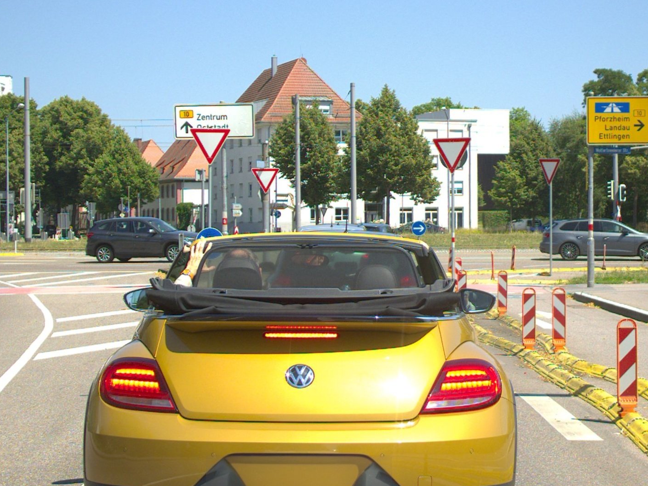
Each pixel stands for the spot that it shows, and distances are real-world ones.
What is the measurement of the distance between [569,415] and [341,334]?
22.0 feet

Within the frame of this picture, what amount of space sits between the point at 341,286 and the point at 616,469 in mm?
3068

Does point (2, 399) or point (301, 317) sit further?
point (2, 399)

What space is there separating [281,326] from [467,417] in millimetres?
809

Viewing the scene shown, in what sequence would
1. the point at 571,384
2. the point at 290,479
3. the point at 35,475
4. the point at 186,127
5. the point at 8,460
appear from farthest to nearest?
the point at 186,127 → the point at 571,384 → the point at 8,460 → the point at 35,475 → the point at 290,479

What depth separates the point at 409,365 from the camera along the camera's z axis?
6.10 m

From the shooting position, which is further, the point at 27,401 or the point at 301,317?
the point at 27,401

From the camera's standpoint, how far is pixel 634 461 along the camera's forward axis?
10.0 m

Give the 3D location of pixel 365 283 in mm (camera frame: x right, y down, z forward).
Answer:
(193, 188, 7332)

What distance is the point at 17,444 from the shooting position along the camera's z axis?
1082cm

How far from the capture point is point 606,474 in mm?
9430

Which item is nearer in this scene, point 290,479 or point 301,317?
point 290,479

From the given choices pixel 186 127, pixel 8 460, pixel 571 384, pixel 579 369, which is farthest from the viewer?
pixel 186 127

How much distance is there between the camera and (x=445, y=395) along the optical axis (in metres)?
6.05

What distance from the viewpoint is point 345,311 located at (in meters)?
6.16

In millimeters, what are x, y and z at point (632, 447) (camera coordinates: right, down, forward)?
(2083, 1373, 10543)

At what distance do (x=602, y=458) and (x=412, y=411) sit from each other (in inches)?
174

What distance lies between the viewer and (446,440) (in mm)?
5897

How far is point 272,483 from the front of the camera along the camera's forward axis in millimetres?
5786

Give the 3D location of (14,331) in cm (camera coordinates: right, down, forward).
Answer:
(-440, 125, 2243)

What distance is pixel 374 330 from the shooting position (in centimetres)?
608

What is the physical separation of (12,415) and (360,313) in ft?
22.3

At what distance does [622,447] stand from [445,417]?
4850mm
